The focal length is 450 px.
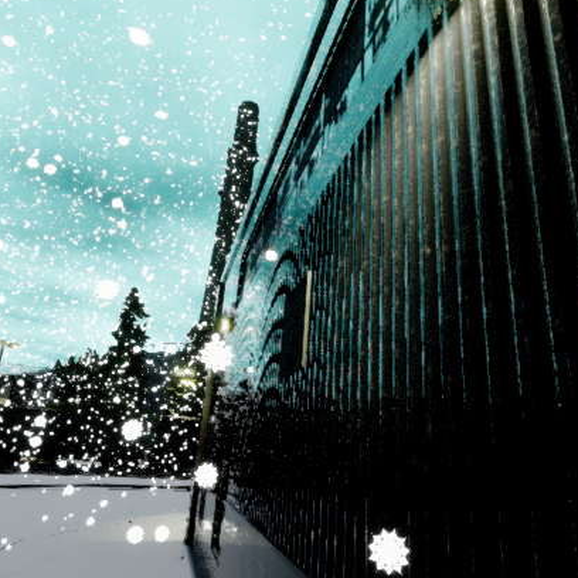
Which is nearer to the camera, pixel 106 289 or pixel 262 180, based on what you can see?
pixel 106 289

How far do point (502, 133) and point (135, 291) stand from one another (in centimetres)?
5454

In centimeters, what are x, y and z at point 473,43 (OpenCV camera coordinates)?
(94, -125, 234)

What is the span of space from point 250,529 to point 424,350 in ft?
14.5

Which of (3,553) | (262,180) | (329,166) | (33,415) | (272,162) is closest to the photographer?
(329,166)

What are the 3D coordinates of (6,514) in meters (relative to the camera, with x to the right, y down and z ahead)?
(-10.12, 8.09, 15.95)

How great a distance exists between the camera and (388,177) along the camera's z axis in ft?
10.3

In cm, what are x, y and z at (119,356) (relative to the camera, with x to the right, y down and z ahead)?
(-1907, 759, 5065)

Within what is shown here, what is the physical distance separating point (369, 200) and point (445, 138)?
100 centimetres

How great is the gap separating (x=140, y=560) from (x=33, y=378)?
150 feet

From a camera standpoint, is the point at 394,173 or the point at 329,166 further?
the point at 329,166

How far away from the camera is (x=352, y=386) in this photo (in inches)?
125

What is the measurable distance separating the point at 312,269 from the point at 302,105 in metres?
3.13

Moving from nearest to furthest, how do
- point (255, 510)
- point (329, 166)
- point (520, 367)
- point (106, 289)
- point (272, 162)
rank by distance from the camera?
point (520, 367)
point (106, 289)
point (329, 166)
point (255, 510)
point (272, 162)

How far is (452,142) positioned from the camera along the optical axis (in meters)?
2.39

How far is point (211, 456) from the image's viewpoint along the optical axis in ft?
36.2

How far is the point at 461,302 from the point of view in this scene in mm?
2090

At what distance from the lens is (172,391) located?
48.5 m

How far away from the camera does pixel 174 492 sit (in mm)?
28362

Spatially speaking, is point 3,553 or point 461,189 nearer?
point 461,189

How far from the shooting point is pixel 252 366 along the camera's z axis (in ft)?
23.9

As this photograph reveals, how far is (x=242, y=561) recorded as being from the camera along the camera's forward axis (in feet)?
18.8

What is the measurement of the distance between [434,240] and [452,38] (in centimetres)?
116
